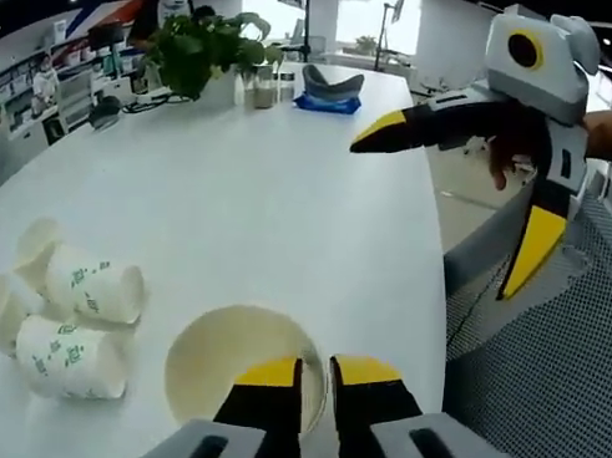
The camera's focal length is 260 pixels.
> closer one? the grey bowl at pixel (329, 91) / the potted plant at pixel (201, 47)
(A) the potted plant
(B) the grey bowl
A
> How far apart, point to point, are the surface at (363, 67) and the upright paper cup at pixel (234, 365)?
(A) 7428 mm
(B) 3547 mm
B
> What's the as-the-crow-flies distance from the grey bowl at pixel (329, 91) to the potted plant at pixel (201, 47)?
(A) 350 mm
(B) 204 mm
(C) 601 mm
A
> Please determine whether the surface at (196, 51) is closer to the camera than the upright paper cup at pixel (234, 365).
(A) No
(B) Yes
A
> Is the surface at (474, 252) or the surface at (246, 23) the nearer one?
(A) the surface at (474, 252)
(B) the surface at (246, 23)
A
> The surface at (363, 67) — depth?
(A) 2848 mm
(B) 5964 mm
A
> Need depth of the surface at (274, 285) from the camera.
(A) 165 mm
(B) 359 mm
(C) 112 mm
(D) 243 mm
D
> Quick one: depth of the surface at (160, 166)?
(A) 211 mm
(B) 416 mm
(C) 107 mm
B
